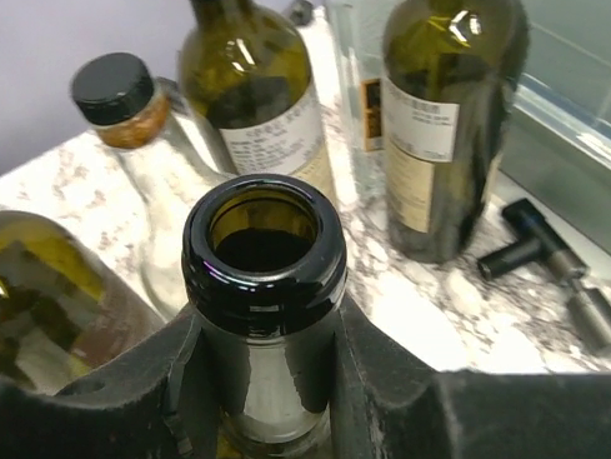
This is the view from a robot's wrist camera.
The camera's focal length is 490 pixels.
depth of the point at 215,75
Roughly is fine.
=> 24 cm
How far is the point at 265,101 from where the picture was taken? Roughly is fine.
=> 25 cm
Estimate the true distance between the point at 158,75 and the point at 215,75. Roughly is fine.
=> 37 cm
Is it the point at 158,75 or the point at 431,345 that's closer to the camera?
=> the point at 431,345
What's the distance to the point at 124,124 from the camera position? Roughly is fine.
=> 17 cm
